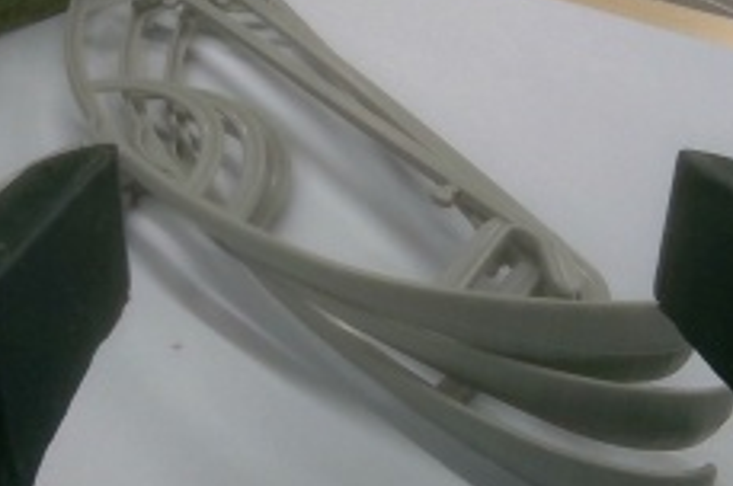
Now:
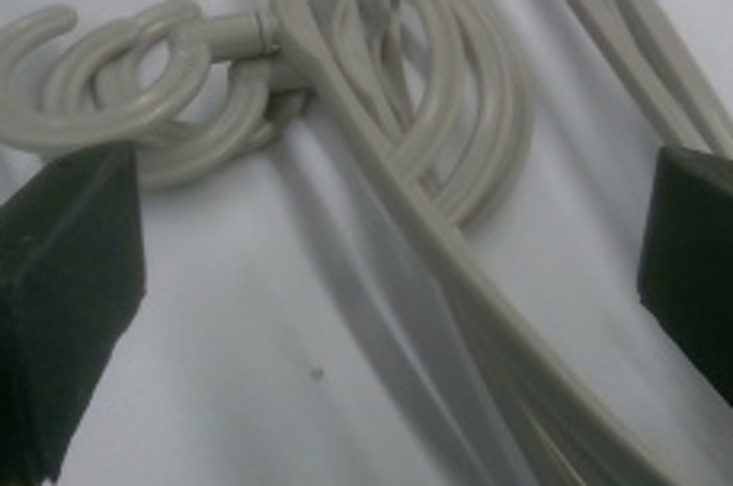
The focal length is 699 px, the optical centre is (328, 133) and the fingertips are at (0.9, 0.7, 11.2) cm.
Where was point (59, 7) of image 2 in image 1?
out of view
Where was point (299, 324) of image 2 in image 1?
[159, 323]
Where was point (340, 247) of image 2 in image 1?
[179, 273]
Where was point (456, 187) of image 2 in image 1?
[244, 206]
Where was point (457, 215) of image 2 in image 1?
[246, 216]
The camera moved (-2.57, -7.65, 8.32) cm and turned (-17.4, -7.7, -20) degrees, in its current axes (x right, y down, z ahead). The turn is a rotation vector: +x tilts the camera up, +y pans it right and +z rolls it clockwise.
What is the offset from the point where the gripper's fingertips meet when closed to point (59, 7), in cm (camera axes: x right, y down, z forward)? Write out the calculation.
Match in image 1: out of view, so can't triangulate
Depth by eye ~ 21.6 cm
Right of the camera = (x - centre x) * depth / focal length = (59 - 328) * 21.6 / 699 = -8.3 cm
Down from the camera = (y - centre y) * depth / focal length = (7 - 133) * 21.6 / 699 = -3.9 cm
From the fingertips = (right, down, depth) - fingertips = (-8.3, -3.9, 21.6) - (0.9, 0.7, 11.2) = (-9.2, -4.6, 10.4) cm
Would closing now pinch that exact spot? no
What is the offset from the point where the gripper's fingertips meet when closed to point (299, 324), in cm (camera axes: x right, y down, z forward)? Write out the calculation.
Match in image 1: (159, 323)
Lens distortion: small
With the camera's turn undone = (159, 323) rotated by (17.4, 7.7, 20) degrees = (242, 59)
Shift in y = 59 - 324 = -265 px
Pixels from centre = 59 - 133 = -74 px
Depth = (focal length * move down - pixels from centre * move ahead) / shift = (699 * (-7.65) - (-74) * 8.32) / (-265) = (-5347.35 - (-615.68)) / (-265) = -4731.67 / (-265) = 17.9 cm
Right of the camera = (x - centre x) * depth / focal length = (299 - 328) * 17.9 / 699 = -0.7 cm
Down from the camera = (y - centre y) * depth / focal length = (324 - 133) * 17.9 / 699 = 4.9 cm
From the fingertips = (right, down, depth) - fingertips = (-0.7, 4.9, 17.9) - (0.9, 0.7, 11.2) = (-1.6, 4.2, 6.7) cm
Would closing now pinch that exact spot? no
